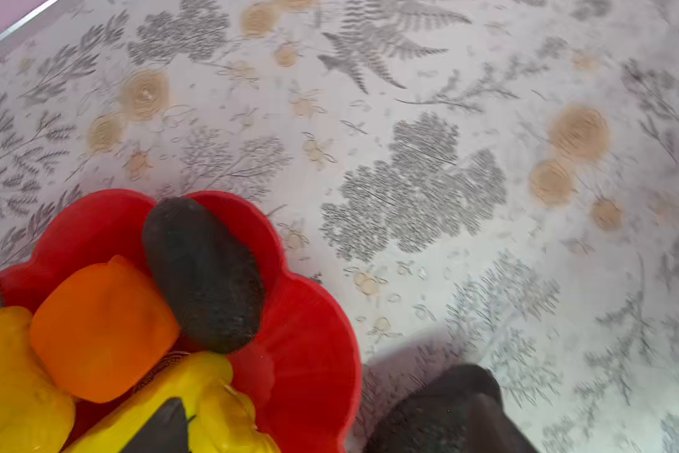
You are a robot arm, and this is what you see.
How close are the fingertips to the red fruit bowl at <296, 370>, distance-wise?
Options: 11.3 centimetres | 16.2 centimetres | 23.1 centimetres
16.2 centimetres
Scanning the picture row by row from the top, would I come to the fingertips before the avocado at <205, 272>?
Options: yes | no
no
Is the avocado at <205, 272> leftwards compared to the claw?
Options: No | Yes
Yes
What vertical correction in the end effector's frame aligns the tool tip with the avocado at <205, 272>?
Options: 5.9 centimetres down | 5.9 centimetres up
5.9 centimetres down
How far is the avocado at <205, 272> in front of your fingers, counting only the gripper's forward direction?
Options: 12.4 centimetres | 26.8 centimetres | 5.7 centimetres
12.4 centimetres
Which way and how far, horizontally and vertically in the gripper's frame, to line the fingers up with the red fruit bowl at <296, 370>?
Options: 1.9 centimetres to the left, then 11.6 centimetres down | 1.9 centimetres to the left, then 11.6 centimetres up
1.9 centimetres to the left, then 11.6 centimetres down
